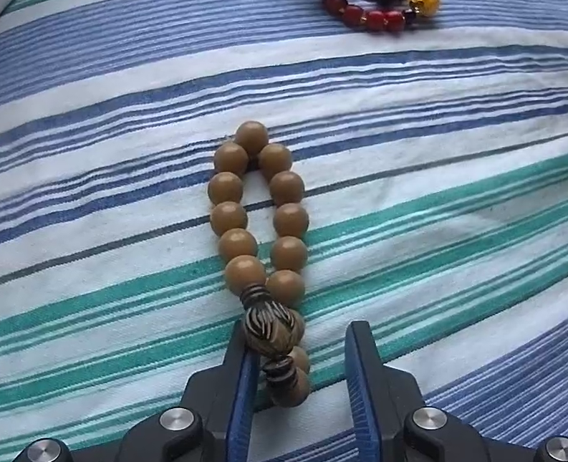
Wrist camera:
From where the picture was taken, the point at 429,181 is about 0.160 metres away.
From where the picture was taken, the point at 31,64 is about 0.161 metres away.
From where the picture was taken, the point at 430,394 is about 0.129 metres away.
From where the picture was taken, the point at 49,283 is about 0.128 metres away.
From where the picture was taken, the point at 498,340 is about 0.138 metres away.
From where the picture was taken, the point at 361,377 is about 0.095 metres away.
